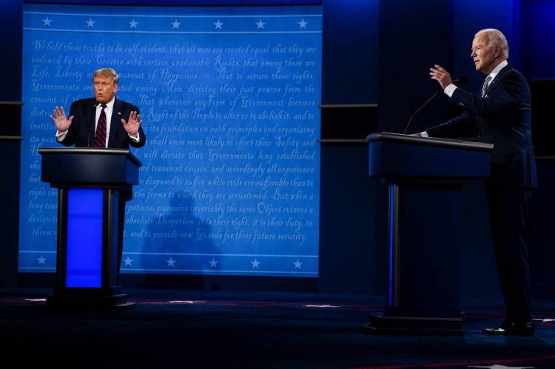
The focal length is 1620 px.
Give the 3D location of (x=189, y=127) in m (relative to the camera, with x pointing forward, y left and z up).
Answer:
(14.28, 0.78, 0.50)

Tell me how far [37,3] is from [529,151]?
735cm

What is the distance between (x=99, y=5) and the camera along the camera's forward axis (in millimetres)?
14391

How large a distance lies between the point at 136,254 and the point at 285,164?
1.53 m

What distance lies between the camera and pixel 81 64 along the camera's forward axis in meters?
14.3

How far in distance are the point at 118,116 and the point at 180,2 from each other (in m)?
3.81

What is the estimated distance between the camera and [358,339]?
727cm

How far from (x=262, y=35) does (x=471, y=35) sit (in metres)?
1.92

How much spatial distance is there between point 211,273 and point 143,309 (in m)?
4.24

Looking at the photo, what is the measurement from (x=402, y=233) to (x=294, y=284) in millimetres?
6189

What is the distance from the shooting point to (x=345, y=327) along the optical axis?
8258 millimetres

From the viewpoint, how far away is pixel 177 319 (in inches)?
343

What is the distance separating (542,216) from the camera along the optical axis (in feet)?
45.6

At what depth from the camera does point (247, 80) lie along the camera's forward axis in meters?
14.2

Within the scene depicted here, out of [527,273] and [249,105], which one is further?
[249,105]

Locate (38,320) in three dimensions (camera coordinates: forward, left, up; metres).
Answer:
(8.30, 1.23, -0.70)

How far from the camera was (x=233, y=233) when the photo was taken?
1418 centimetres

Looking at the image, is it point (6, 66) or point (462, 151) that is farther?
point (6, 66)

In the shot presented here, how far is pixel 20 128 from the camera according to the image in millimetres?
14133

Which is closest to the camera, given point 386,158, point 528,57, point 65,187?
point 386,158

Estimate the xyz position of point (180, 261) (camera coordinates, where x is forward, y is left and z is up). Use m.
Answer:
(14.19, 0.85, -0.67)

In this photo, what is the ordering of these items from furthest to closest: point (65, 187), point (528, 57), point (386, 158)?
point (528, 57) → point (65, 187) → point (386, 158)

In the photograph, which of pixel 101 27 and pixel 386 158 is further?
pixel 101 27
